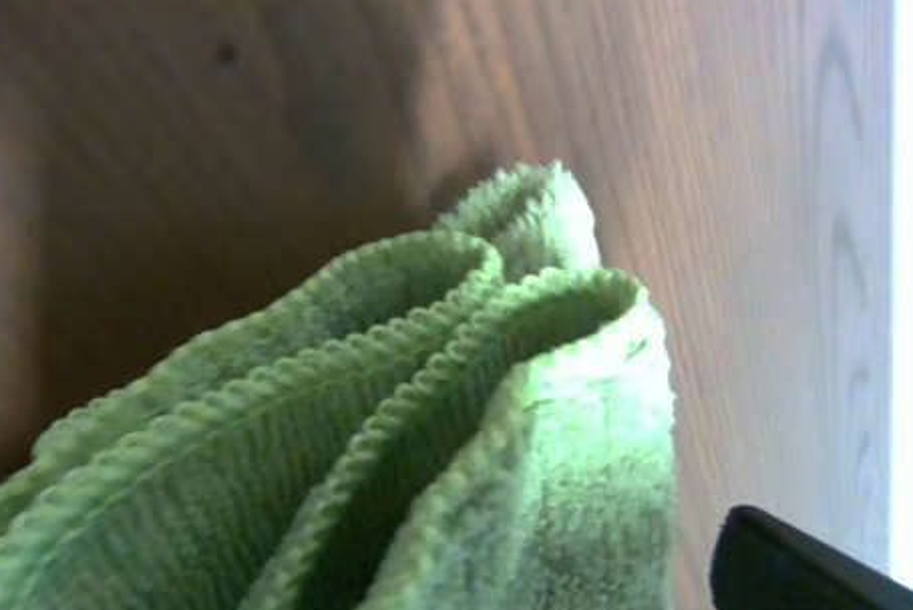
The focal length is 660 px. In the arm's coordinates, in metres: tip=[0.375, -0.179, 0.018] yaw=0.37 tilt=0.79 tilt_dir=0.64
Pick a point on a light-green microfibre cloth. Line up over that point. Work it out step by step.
Light-green microfibre cloth: at (276, 492)
Spot straight below the gripper: (271, 465)
Offset right in the image ≈ -0.016 m
Offset up in the image ≈ 0.012 m, ignoring height (the point only appears below the landing spot because of the viewpoint)
Image right, in the arm's axes = (cos(yaw), sin(yaw)) = (cos(0.37), sin(0.37)) = (0.932, 0.362)
Image up, in the arm's axes = (-sin(yaw), cos(yaw)) = (-0.362, 0.932)
Move = offset right * image right + offset up * image up = -0.016 * (0.932, 0.362) + 0.012 * (-0.362, 0.932) = (-0.019, 0.005) m
Target = tip + move = (0.375, -0.179) + (-0.019, 0.005) = (0.356, -0.174) m
Distance to move = sqrt((-0.019)^2 + 0.005^2) = 0.01965 m
Already lined up (within 0.02 m)? 0.01965 < 0.02, so yes
